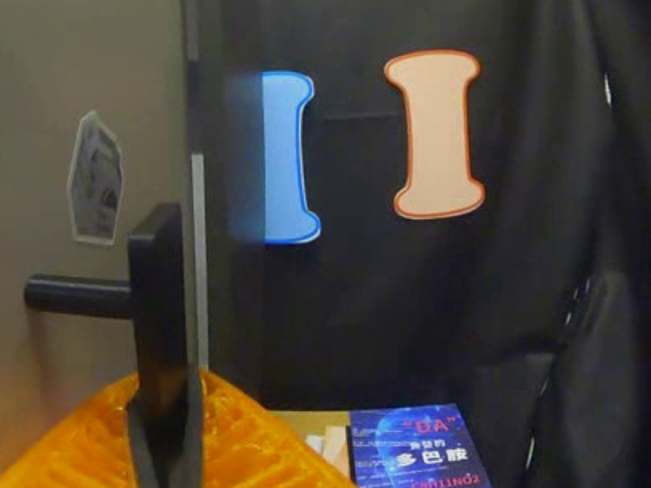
Query: Please verify whether the lens is less than 20 inches from the spot at pixel (x=274, y=130). Format: JSON
Result: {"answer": false}
Query: Which is the far one, the spot at pixel (x=379, y=461) or the spot at pixel (x=384, y=280)? Format: JSON
Result: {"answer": "spot at pixel (x=384, y=280)"}
Query: How distant is the spot at pixel (x=544, y=127) from the spot at pixel (x=599, y=240)? In inches, please. Format: JSON
Result: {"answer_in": 10.3}
Query: Depth reading at the spot at pixel (x=429, y=327)? In inches, please. Format: JSON
Result: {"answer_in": 39.4}
Query: How far does the spot at pixel (x=195, y=114) lie from the point of view of this shot? In inches, please. Format: JSON
Result: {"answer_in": 11.2}
